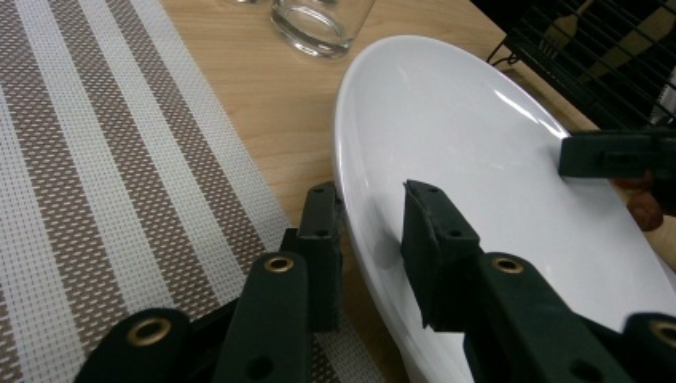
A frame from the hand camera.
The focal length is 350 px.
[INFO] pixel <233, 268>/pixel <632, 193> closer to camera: Pixel <233, 268>.
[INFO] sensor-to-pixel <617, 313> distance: 17.3 centimetres.
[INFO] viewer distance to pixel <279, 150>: 15.8 centimetres.
